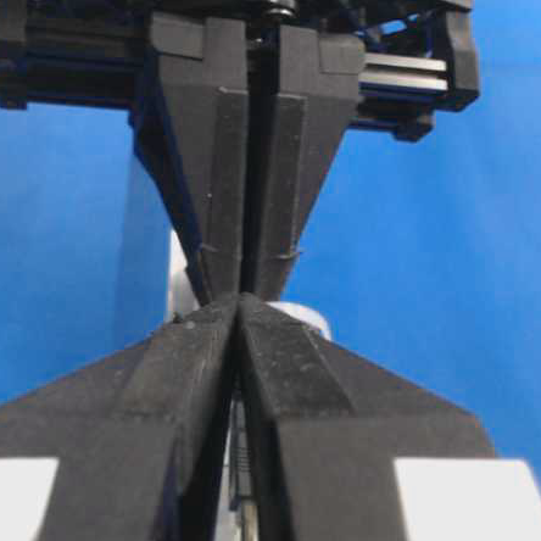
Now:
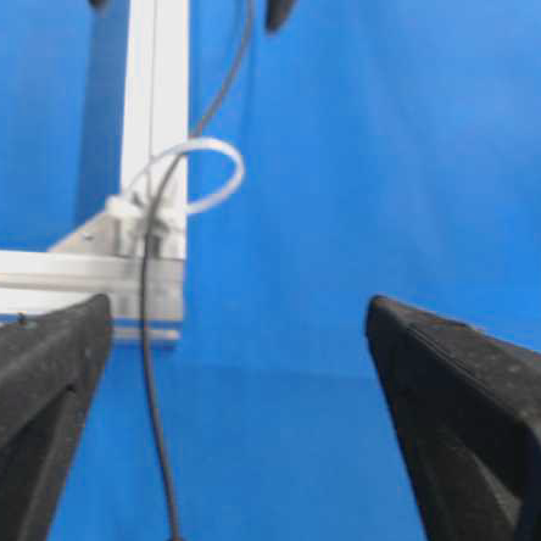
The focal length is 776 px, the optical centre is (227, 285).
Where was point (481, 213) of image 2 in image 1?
out of view
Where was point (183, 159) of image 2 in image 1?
hidden
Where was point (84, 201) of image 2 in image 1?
hidden
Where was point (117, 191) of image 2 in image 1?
hidden
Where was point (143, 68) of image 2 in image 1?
hidden
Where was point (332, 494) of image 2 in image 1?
out of view
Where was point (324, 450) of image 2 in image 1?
out of view
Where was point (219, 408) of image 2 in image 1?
out of view
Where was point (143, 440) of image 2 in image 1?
out of view
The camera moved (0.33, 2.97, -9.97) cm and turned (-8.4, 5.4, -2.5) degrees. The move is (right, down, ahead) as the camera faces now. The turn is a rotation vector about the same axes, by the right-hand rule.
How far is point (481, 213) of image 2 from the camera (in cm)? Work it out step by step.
Match in image 1: out of view, so can't triangulate
Estimated depth ≈ 41.2 cm
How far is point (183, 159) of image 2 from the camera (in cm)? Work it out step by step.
Match in image 1: hidden, so can't triangulate
Estimated depth ≈ 34.7 cm
